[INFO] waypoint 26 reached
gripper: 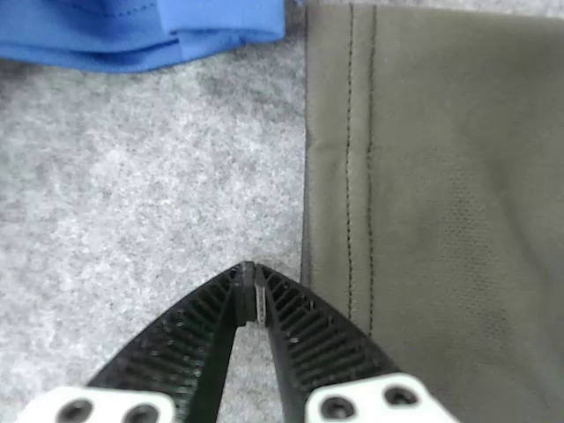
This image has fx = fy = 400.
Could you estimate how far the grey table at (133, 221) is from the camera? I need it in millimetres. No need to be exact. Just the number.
125
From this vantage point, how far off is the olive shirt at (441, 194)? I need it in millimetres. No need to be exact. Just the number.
118
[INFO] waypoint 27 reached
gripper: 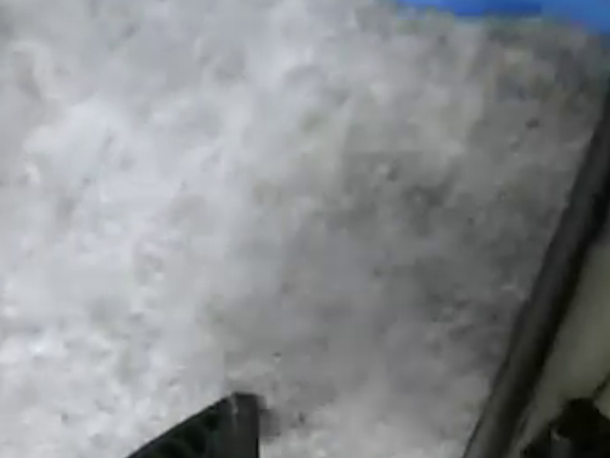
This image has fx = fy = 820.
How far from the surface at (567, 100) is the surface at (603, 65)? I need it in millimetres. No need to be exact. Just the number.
5
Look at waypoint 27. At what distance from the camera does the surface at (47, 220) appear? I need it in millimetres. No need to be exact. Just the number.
103
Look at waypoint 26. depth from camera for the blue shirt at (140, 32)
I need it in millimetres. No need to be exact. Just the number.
114
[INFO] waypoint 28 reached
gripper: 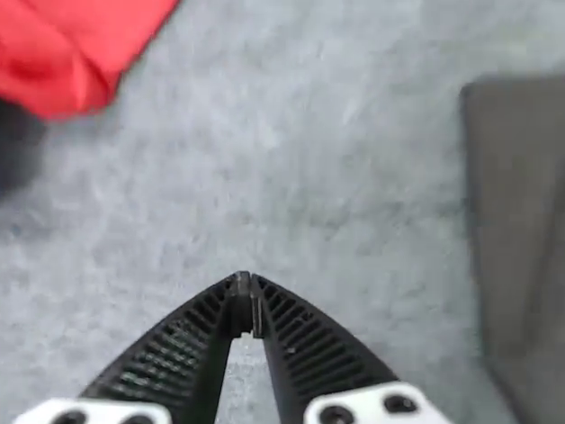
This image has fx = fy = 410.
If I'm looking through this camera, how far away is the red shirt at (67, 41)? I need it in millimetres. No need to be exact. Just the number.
147
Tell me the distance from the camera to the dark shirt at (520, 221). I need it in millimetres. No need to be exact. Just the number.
186
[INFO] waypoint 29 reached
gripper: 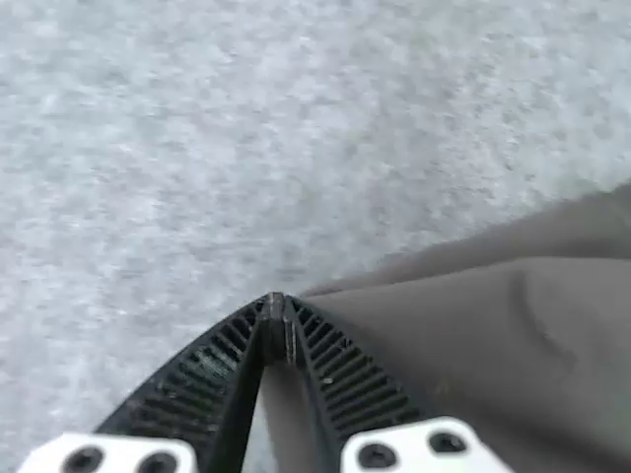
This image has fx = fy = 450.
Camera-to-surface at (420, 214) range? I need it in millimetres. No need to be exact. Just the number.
161
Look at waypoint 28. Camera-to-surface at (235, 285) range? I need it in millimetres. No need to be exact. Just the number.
116
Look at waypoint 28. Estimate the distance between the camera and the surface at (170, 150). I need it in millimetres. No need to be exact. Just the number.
172
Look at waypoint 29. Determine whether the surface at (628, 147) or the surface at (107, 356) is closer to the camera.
surface at (107, 356)
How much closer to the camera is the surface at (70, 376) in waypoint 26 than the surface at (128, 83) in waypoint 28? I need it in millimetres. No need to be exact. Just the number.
41
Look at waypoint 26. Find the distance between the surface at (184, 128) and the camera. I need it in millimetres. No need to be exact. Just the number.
122
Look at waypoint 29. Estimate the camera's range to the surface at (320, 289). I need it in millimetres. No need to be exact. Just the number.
152
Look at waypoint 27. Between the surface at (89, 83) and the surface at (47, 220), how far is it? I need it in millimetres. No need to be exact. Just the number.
19
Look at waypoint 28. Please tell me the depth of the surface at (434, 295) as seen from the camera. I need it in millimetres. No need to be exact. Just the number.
185
